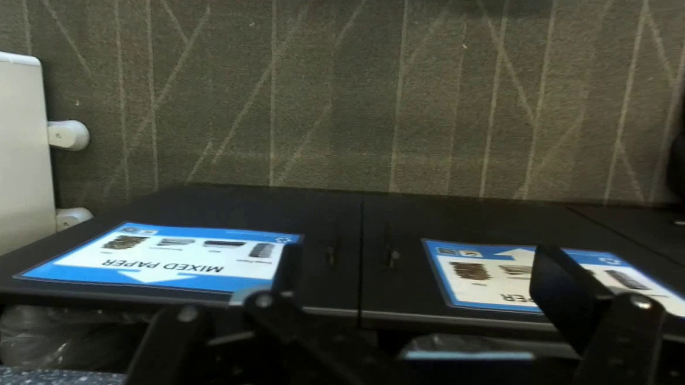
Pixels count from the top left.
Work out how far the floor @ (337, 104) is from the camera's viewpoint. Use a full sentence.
The floor @ (337, 104) appears at a camera distance of 104.6 cm.
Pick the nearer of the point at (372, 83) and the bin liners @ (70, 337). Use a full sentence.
Between the point at (372, 83) and the bin liners @ (70, 337), the one closer to the camera is the bin liners @ (70, 337).
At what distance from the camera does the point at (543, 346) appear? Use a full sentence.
The camera is separated from the point at (543, 346) by 42.5 cm.
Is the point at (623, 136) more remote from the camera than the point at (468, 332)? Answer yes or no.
yes
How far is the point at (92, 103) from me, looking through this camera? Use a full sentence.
The distance from the camera to the point at (92, 103) is 108.6 cm.
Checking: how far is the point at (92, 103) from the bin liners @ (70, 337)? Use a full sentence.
Taking depth into account, the point at (92, 103) and the bin liners @ (70, 337) are 76.6 cm apart.
